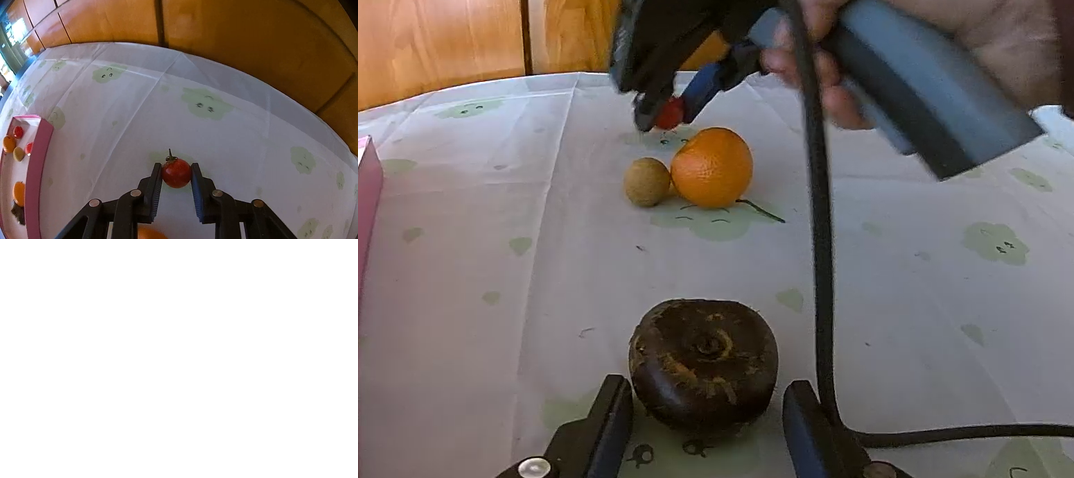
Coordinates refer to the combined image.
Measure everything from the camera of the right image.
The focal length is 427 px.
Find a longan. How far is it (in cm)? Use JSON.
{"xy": [646, 182], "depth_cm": 20.0}
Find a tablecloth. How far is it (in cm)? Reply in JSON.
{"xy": [918, 279], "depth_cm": 18.2}
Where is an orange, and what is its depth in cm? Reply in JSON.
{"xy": [711, 169], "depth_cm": 19.2}
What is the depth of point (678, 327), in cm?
11.4
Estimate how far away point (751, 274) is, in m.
0.174
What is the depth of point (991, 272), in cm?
19.3
